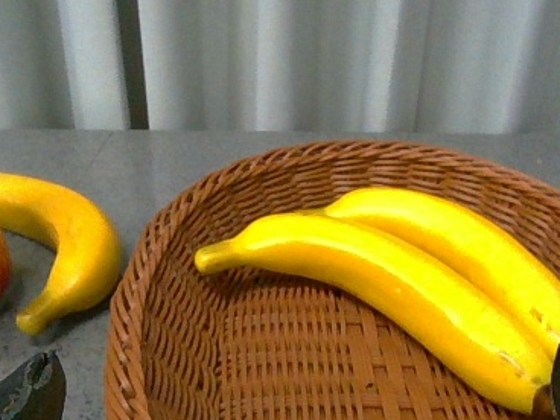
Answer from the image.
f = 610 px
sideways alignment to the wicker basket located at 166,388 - left by 0.040 meters
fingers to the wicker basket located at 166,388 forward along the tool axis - 0.114 meters
